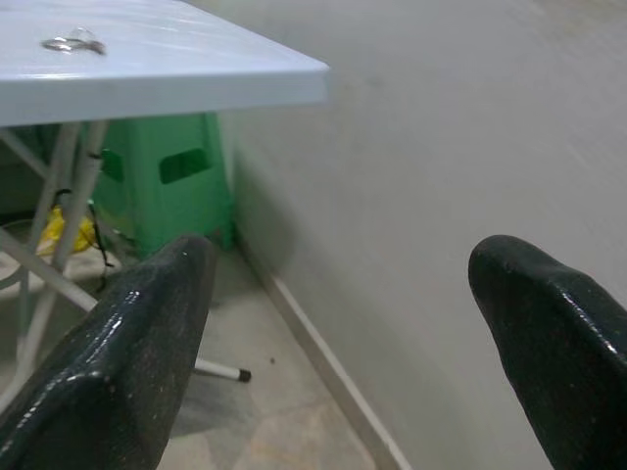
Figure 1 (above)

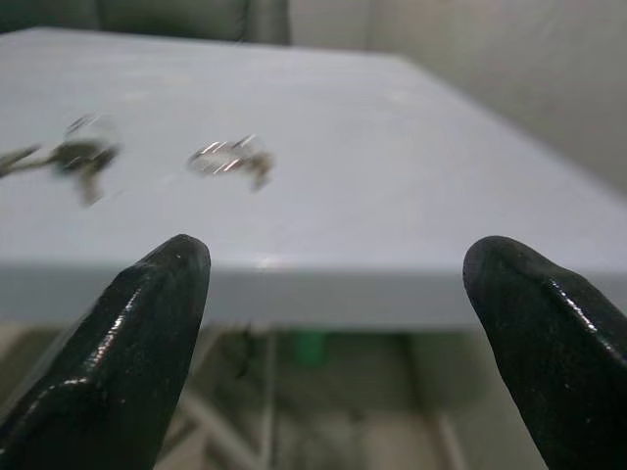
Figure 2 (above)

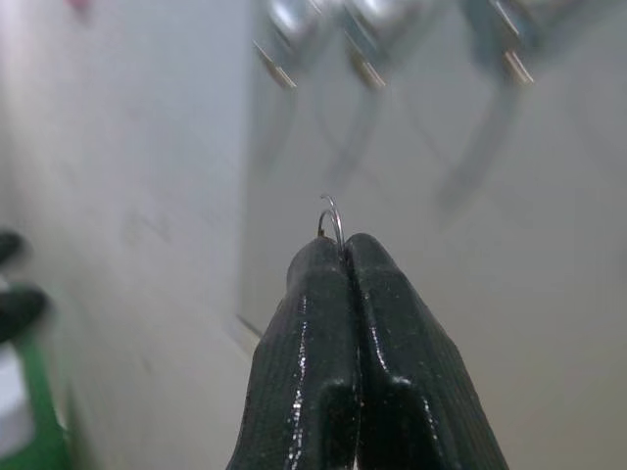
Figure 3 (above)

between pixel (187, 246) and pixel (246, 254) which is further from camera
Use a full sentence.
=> When pixel (187, 246) and pixel (246, 254) are compared by camera distance, the farther is pixel (187, 246).
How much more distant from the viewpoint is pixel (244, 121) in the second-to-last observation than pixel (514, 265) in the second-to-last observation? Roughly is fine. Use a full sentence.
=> The depth offset of pixel (244, 121) in the second-to-last observation relative to pixel (514, 265) in the second-to-last observation is 300 mm.
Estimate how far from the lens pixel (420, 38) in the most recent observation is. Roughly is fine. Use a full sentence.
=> In camera coordinates, pixel (420, 38) in the most recent observation has a depth of 140 mm.
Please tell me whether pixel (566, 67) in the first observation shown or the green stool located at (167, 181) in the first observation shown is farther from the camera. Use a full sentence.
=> Comparing the green stool located at (167, 181) in the first observation shown and pixel (566, 67) in the first observation shown, the more distant object is the green stool located at (167, 181) in the first observation shown.
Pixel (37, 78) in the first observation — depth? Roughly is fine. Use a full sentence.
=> Looking through the camera, pixel (37, 78) in the first observation is about 339 mm away.
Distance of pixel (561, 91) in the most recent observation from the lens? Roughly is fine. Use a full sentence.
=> The range from the camera to pixel (561, 91) in the most recent observation is 109 mm.
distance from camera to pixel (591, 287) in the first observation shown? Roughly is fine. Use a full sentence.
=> As far as I can tell, pixel (591, 287) in the first observation shown is 69 mm from the camera.
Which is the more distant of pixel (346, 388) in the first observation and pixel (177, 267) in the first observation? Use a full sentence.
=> From the camera's viewpoint, the farther of pixel (346, 388) in the first observation and pixel (177, 267) in the first observation is pixel (346, 388) in the first observation.
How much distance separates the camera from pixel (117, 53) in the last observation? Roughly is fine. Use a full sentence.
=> Looking through the camera, pixel (117, 53) in the last observation is about 404 mm away.
